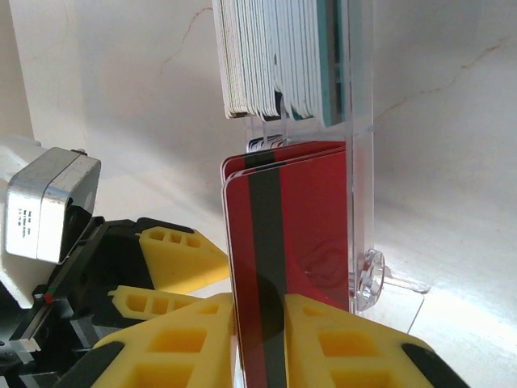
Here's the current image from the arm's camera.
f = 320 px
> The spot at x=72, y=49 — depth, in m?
0.367 metres
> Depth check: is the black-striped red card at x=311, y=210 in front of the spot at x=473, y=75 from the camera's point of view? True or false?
True
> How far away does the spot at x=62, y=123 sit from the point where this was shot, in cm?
44.1 centimetres
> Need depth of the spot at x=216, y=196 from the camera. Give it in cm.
26.8 centimetres
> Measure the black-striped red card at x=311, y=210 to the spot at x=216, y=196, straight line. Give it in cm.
18.8 centimetres
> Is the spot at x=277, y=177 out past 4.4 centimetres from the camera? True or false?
True
